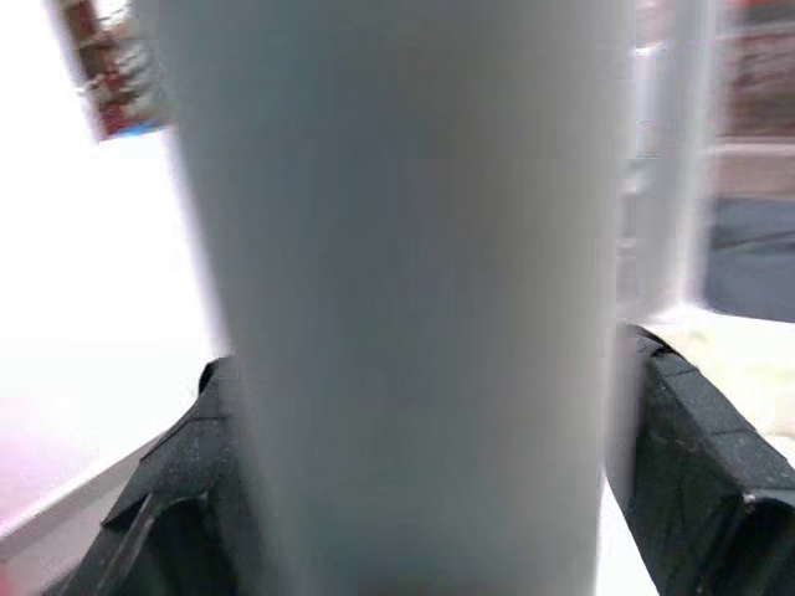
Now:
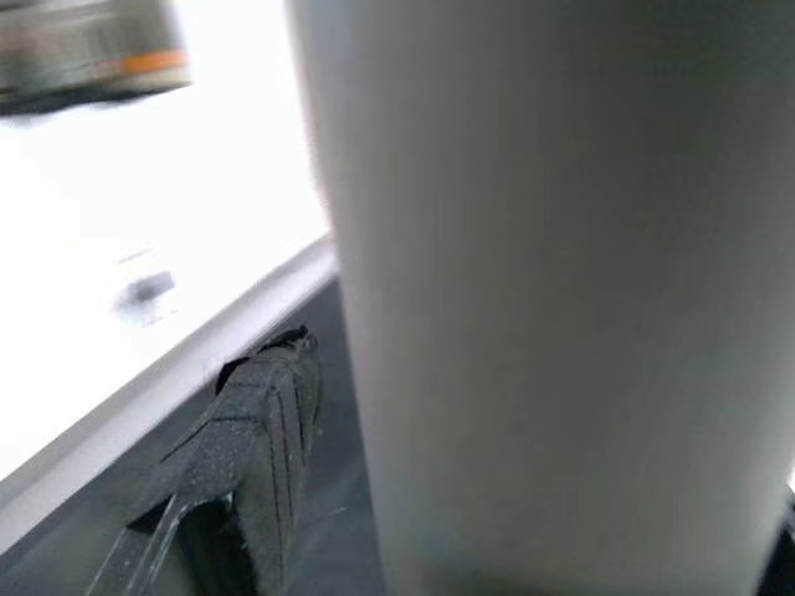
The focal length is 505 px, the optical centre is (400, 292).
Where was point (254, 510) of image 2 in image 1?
on the gripper
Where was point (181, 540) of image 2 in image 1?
on the gripper
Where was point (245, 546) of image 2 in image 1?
on the gripper
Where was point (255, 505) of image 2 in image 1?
on the gripper
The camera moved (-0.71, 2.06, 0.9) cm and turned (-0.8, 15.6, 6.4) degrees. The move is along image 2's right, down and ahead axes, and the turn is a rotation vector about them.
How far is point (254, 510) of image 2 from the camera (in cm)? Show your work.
In image 1: it moves with the camera, so can't triangulate
Estimated depth ≈ 6.4 cm
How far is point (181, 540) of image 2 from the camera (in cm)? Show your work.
In image 1: it moves with the camera, so can't triangulate
Estimated depth ≈ 5.8 cm
